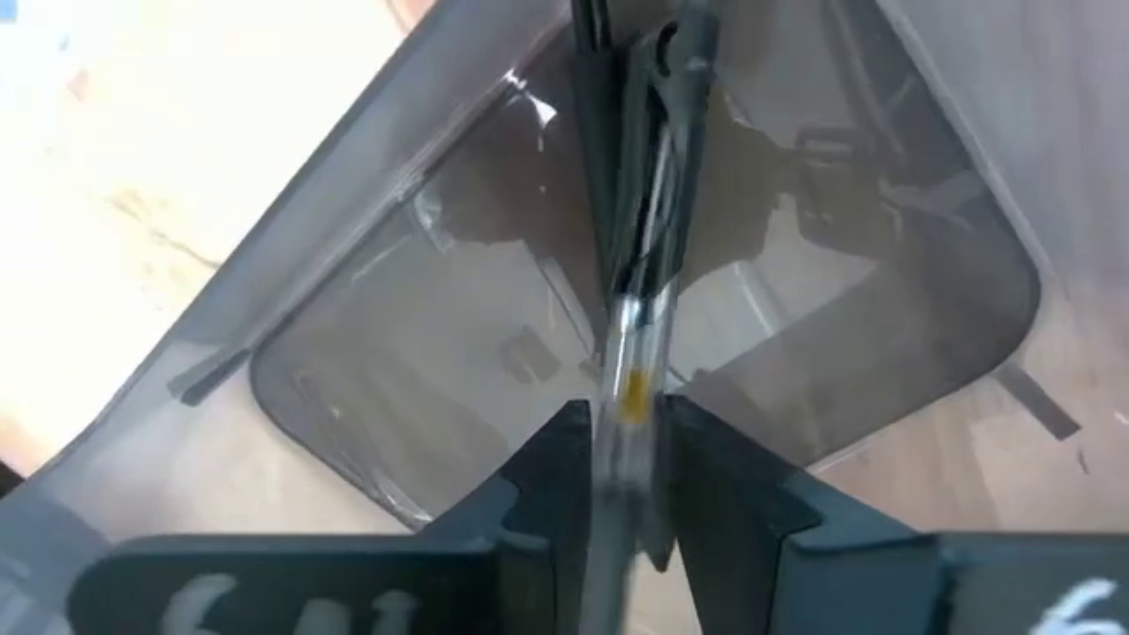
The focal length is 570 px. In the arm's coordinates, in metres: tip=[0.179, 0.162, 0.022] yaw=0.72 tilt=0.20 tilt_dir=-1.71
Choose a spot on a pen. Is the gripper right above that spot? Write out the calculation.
Pen: at (621, 360)
Spot straight below the gripper: (622, 423)
Offset right in the image ~ -0.001 m
Offset up in the image ~ 0.014 m
Image right, in the arm's axes = (cos(yaw), sin(yaw)) = (cos(0.72), sin(0.72)) = (0.752, 0.659)
Image up, in the arm's axes = (-sin(yaw), cos(yaw)) = (-0.659, 0.752)
Move = offset right * image right + offset up * image up = -0.001 * (0.752, 0.659) + 0.014 * (-0.659, 0.752) = (-0.010, 0.010) m
New position = tip + move = (0.179, 0.162) + (-0.010, 0.010) = (0.169, 0.172) m
Distance to move = sqrt((-0.010)**2 + 0.010**2) = 0.014 m
Lined up (within 0.02 m)? 0.014 < 0.02, so yes
